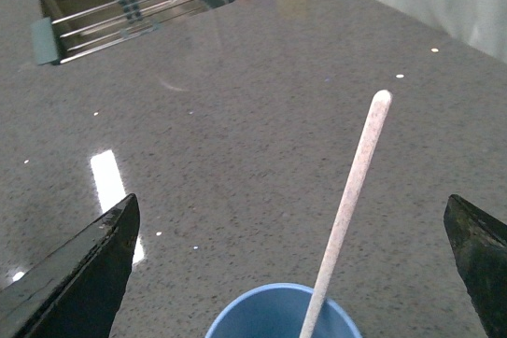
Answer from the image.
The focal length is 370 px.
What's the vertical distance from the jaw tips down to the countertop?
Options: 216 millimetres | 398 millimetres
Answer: 216 millimetres
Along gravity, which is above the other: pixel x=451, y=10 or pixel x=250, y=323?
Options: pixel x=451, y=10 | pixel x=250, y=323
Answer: pixel x=250, y=323
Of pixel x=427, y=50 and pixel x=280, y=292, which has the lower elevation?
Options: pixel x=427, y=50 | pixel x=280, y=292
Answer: pixel x=427, y=50
